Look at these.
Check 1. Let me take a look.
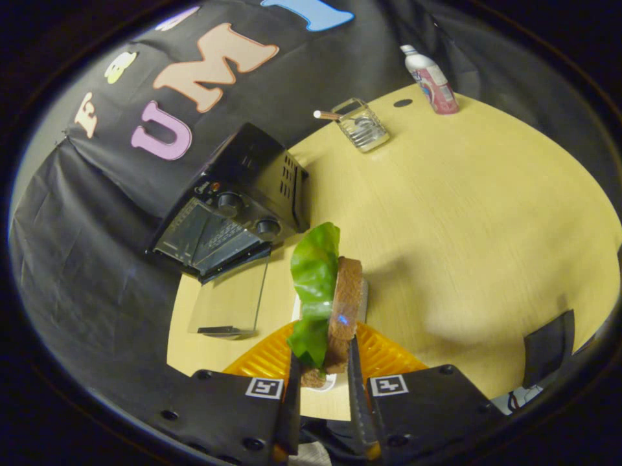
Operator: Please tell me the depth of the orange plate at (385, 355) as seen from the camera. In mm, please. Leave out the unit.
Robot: 84
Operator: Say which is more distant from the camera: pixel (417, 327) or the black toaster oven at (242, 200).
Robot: black toaster oven at (242, 200)
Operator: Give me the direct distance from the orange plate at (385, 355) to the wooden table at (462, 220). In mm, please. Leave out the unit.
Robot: 191
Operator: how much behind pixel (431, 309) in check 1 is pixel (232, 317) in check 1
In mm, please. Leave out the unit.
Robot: 209
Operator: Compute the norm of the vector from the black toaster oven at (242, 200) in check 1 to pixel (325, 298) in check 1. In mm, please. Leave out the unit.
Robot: 224
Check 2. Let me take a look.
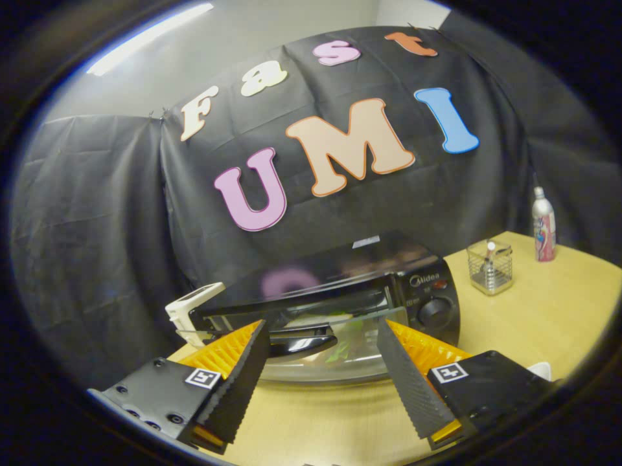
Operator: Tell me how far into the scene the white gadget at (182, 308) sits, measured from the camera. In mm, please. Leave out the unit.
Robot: 480
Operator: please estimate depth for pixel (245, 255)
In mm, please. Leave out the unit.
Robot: 812
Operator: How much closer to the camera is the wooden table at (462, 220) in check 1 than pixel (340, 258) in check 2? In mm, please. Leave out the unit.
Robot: 118
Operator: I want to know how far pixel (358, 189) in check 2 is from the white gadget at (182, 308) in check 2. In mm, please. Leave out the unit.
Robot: 669
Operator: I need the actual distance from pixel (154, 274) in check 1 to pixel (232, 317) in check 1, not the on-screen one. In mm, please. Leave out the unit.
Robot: 814
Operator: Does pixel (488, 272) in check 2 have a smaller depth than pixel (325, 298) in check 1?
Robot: No
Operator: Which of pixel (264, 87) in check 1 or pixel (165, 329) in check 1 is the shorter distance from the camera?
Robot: pixel (264, 87) in check 1
